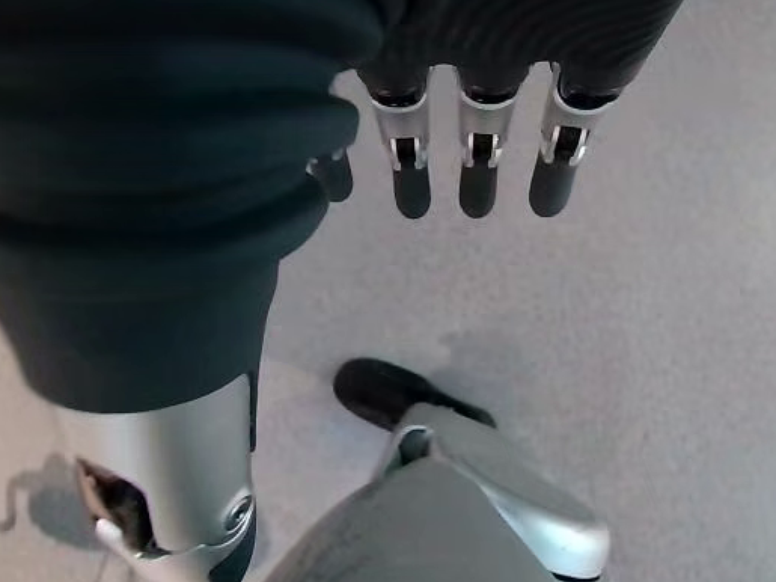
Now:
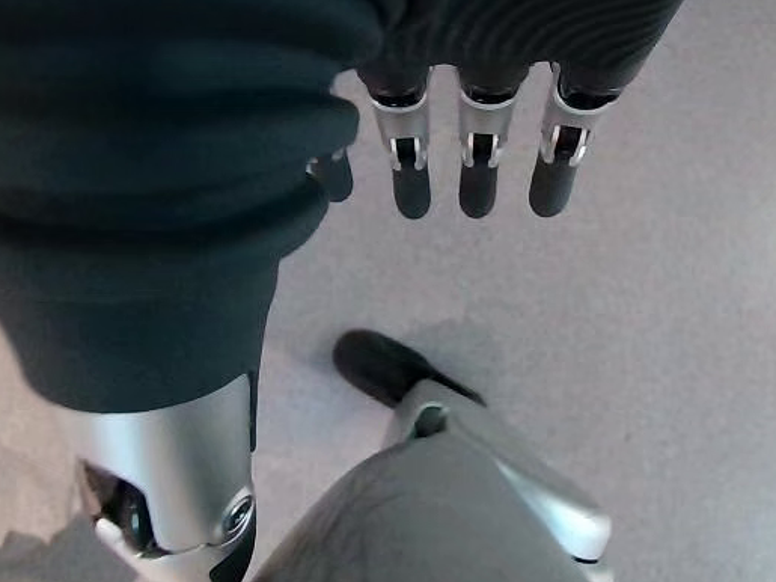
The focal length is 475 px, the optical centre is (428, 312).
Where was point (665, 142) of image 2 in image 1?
[642, 132]
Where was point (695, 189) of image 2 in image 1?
[679, 174]
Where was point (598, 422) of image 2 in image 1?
[613, 424]
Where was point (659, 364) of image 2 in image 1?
[667, 356]
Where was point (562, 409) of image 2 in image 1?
[574, 414]
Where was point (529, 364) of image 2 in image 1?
[534, 371]
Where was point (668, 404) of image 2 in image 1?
[683, 397]
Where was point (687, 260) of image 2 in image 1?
[682, 246]
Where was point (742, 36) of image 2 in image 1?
[705, 19]
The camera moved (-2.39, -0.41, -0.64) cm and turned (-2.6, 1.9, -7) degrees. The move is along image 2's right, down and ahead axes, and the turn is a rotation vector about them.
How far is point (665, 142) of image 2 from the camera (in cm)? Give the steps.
Match in image 1: (642, 132)
Lens distortion: small
Without the rotation = (642, 132) rotated by (2.6, -1.9, 7) degrees = (648, 137)
Disparity in x = 648 − 665 = -17 px
Pixels from centre = 648 − 428 = 220 px
Depth = (focal length × move right − pixels from centre × move ahead) / disparity = (475 × (-2.39) − 220 × (-0.64)) / (-17) = (-1135.25 − (-140.8)) / (-17) = -994.45 / (-17) = 58.5 cm
